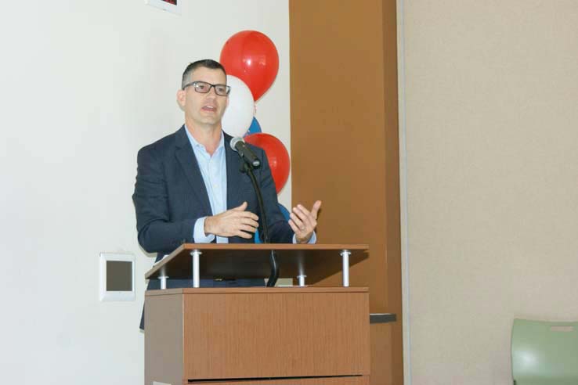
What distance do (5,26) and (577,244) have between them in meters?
2.96

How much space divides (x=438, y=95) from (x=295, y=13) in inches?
48.1

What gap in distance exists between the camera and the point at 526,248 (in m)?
3.86

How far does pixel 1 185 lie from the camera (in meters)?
3.28

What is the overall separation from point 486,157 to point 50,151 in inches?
90.7

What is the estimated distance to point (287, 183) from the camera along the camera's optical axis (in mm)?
4836

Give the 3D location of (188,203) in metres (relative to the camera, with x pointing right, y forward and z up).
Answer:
(-0.37, 2.70, -0.04)

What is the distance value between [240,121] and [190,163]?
105 cm

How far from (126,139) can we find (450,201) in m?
1.85

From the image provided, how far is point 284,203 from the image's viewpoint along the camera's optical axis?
15.8 ft

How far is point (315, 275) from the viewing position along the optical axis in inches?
102

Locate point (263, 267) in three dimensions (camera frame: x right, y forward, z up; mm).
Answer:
(-79, 2293, -233)

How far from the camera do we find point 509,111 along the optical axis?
13.1 ft

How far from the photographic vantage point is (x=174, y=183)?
272 centimetres

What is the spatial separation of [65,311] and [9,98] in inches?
40.1

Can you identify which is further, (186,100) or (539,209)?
(539,209)

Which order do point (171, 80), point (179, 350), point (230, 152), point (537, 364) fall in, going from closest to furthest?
point (179, 350) < point (230, 152) < point (537, 364) < point (171, 80)

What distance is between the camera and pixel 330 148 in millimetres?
4629

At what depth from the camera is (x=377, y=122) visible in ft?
14.3

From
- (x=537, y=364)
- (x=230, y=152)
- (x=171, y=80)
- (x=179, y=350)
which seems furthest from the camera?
(x=171, y=80)

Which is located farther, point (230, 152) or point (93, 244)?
point (93, 244)

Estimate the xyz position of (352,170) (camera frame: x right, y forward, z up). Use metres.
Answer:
(0.39, 4.48, 0.14)

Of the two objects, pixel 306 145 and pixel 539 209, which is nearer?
pixel 539 209
